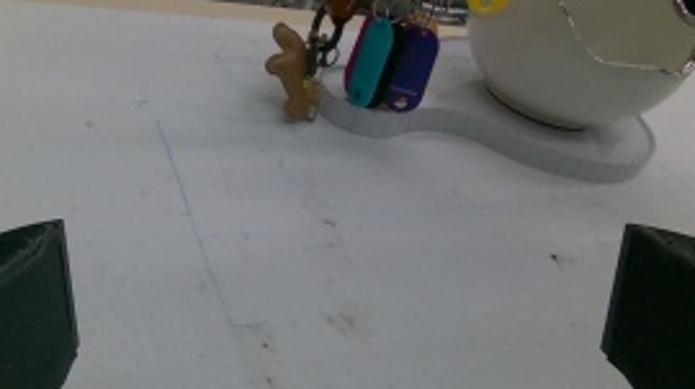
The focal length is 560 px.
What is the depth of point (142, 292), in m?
0.199
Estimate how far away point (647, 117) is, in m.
0.455
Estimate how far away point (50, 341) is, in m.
0.079
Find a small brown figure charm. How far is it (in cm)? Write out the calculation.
Location: (284, 65)
Edge pixels: (276, 24), (306, 120)
Size in the image = √((306 - 276)² + (120 - 24)²) = 101 px
True size ≈ 5.7 cm
Depth = focal length · true size / size in the image = 560 · 5.7 / 101 = 31.6 cm
